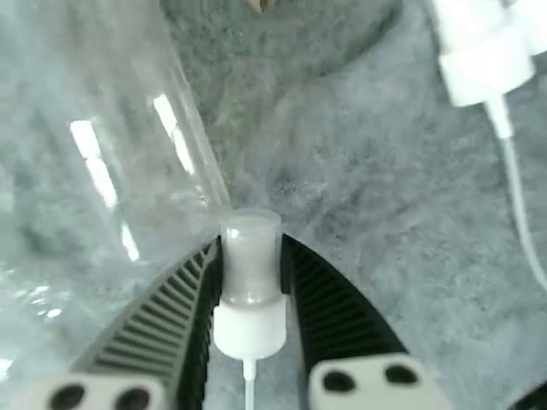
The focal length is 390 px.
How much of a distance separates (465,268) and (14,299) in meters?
0.182

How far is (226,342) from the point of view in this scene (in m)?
0.131

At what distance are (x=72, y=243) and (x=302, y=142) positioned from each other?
9.7cm

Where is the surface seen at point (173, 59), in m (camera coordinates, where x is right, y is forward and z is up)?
(-0.032, 0.126, 0.048)

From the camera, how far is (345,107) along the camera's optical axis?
0.422ft

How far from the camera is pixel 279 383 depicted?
0.557 ft

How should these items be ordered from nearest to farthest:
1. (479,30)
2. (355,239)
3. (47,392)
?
(47,392), (479,30), (355,239)

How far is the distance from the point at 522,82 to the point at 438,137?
29 millimetres

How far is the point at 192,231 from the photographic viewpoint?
147mm

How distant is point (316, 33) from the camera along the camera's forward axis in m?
0.121

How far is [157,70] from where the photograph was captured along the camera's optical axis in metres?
0.127

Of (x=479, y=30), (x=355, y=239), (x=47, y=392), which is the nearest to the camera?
(x=47, y=392)

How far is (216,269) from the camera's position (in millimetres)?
118

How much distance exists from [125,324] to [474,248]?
0.123m

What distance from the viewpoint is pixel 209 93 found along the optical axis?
0.423ft

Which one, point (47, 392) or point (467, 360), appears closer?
point (47, 392)

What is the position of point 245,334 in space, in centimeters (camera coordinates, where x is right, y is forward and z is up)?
(-0.9, 12.9, -4.2)

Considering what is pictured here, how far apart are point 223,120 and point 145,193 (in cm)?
4.0

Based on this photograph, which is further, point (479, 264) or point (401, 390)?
point (479, 264)

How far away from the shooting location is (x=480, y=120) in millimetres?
129

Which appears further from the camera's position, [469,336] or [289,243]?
[469,336]

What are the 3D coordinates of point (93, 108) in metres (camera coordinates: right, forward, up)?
(-0.061, 0.132, 0.034)
